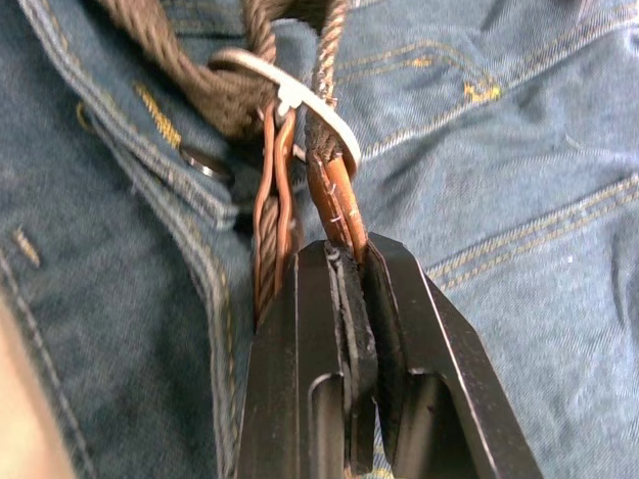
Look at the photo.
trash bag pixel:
no trash bag in view
